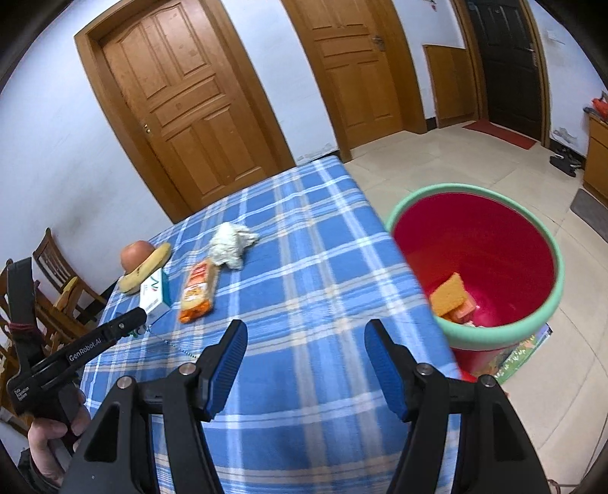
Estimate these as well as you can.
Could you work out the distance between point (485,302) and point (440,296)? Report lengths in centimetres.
10.8 cm
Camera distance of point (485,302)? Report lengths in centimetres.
36.4 cm
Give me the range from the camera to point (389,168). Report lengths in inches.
57.2 in
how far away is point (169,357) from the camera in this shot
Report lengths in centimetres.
22.1 cm
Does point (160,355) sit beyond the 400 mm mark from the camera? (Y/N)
N
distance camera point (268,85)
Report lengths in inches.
45.9 in
